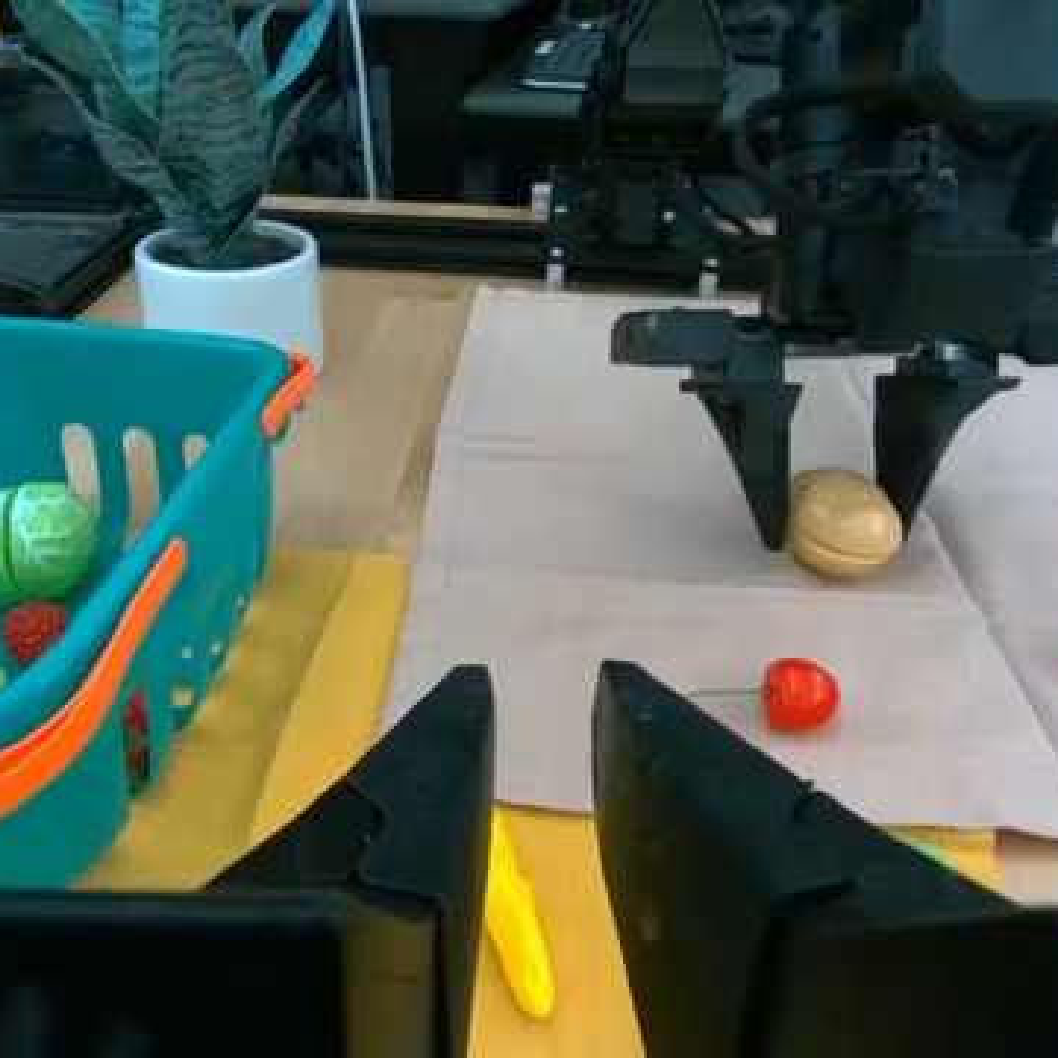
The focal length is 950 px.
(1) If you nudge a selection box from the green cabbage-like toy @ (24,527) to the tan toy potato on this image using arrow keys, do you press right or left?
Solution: Right.
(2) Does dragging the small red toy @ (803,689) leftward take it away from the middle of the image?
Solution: No.
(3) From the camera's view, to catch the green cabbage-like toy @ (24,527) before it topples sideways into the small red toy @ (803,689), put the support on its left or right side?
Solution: Right.
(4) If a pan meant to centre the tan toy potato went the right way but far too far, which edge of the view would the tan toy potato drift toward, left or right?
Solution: Left.
